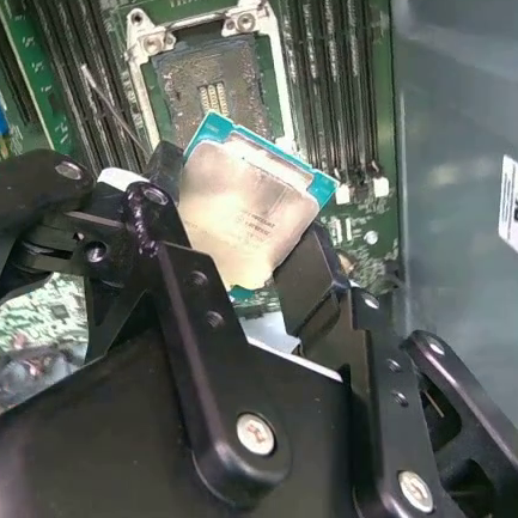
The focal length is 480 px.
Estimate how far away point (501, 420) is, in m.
0.100
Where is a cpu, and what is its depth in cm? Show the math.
Position in the image: (245, 206)
Edge pixels: (182, 174), (297, 241)
Apparent span = sqrt((297 - 182)^2 + (241 - 174)^2) = 133 px
True span ≈ 4.1 cm
Distance = focal length * true span / apparent span = 480 * 4.1 / 133 = 14.8 cm
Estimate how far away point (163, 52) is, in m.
0.237
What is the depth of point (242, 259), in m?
0.146
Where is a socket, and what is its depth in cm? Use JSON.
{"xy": [209, 80], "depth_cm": 24.3}
